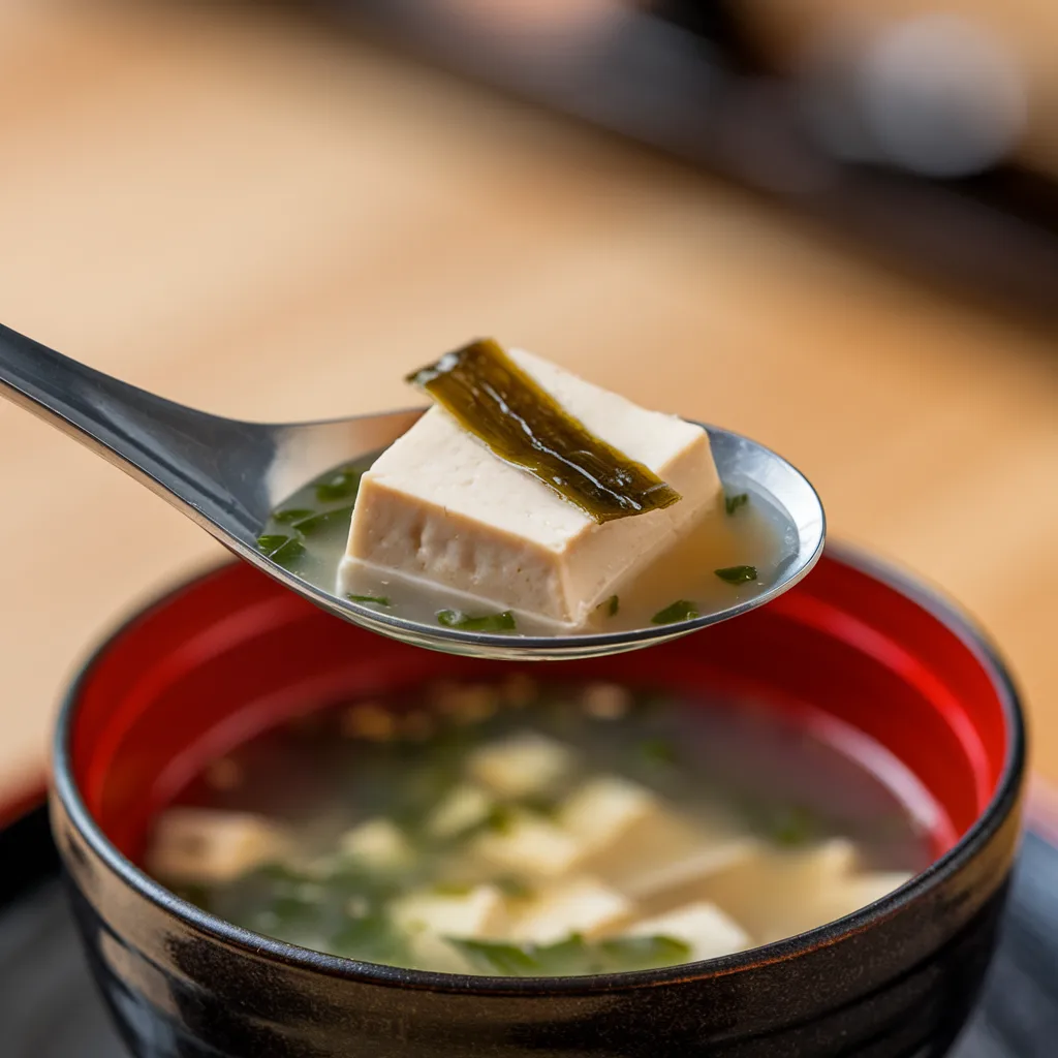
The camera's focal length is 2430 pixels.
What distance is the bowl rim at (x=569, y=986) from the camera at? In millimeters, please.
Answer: 251 millimeters.
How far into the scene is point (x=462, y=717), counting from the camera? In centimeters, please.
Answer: 36.2 centimeters.
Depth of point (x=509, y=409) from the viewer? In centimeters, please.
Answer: 29.6 centimeters.
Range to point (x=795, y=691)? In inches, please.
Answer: 14.1 inches.
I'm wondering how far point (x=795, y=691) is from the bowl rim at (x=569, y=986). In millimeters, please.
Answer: 116 millimeters.
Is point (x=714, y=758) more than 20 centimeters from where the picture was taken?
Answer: Yes.
